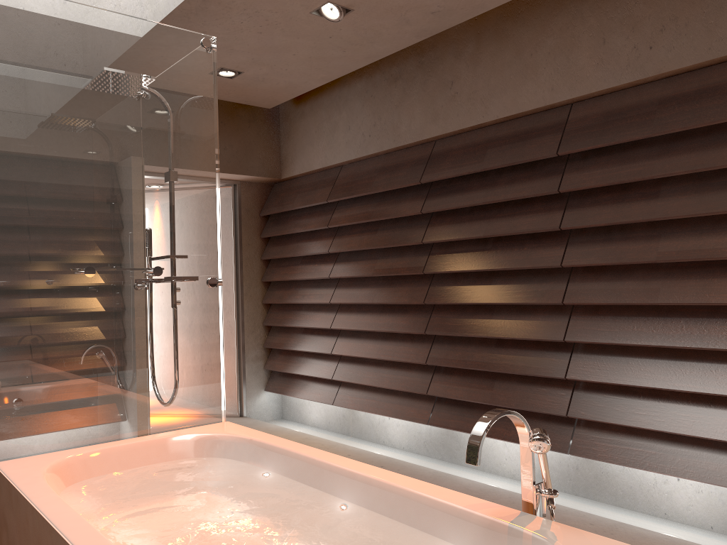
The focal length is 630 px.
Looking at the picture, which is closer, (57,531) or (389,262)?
(57,531)

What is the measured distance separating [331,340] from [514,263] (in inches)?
71.0

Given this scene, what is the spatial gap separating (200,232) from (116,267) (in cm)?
39

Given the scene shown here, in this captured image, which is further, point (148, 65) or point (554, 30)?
point (554, 30)

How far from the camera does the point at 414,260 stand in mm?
4056

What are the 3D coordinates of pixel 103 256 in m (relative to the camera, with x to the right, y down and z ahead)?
(-1.01, -0.06, 2.46)

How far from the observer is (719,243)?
2.64 metres

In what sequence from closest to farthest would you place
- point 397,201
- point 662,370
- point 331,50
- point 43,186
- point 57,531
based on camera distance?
point 57,531 → point 43,186 → point 662,370 → point 331,50 → point 397,201

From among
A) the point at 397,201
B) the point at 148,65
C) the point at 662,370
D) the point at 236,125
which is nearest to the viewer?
the point at 148,65

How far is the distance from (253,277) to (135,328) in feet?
9.47

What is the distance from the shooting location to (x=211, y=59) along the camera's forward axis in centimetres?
278

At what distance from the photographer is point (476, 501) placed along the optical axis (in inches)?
64.6

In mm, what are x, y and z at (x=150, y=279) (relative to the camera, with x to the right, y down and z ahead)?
(-871, 28, 2571)

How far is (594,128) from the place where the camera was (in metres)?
3.10

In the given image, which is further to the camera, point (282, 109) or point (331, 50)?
point (282, 109)

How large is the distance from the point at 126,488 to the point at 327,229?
2997mm

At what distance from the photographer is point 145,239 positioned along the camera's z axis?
101 inches

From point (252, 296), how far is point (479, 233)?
2452 mm

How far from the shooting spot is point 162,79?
8.64 ft

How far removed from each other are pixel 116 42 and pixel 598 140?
86.8 inches

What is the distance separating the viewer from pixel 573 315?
3.21 m

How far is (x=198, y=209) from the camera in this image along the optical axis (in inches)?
107

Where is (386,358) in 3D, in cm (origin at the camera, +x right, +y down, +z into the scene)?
(15, 58, 421)
